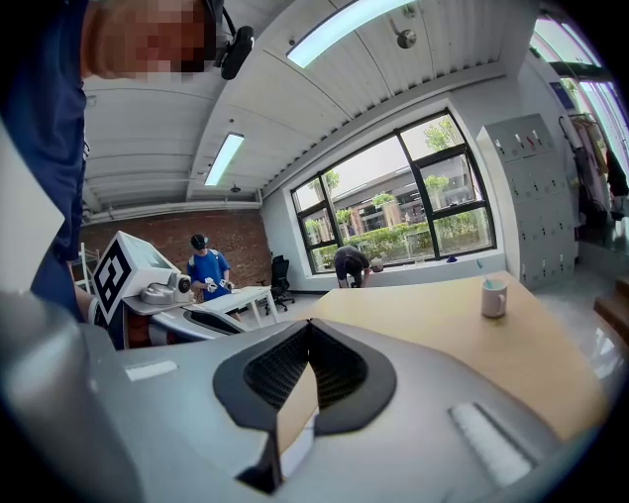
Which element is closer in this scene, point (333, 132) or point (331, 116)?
point (331, 116)

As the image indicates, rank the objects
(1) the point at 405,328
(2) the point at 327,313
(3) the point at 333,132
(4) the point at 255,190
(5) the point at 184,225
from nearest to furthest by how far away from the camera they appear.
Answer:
1. (1) the point at 405,328
2. (2) the point at 327,313
3. (3) the point at 333,132
4. (5) the point at 184,225
5. (4) the point at 255,190

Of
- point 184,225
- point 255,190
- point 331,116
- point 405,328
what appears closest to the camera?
point 405,328

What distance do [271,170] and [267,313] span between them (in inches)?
115.43

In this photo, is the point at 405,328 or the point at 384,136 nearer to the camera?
the point at 405,328

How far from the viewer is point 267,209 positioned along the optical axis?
12.091ft

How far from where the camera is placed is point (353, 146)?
7.048 ft

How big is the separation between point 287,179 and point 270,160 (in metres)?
0.62

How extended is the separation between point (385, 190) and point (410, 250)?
3.498 feet

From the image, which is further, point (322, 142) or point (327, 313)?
point (322, 142)

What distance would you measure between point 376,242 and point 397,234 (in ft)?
1.28

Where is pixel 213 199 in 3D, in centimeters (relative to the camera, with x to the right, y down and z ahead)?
(-232.8, -118.7, 293.7)

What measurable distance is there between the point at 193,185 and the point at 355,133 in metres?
2.87

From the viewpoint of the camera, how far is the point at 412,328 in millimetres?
409

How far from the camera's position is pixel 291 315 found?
8.132ft

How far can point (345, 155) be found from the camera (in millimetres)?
2432

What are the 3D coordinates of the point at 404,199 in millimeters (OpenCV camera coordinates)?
(1443, -821, 2107)

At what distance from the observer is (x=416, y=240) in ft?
6.98

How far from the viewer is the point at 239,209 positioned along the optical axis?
344.9 centimetres

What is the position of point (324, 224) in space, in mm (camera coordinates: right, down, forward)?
(211, -582, 3145)

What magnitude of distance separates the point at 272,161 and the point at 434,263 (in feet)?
10.58

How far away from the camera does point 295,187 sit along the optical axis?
10.994ft

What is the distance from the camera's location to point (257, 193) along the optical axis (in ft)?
11.49
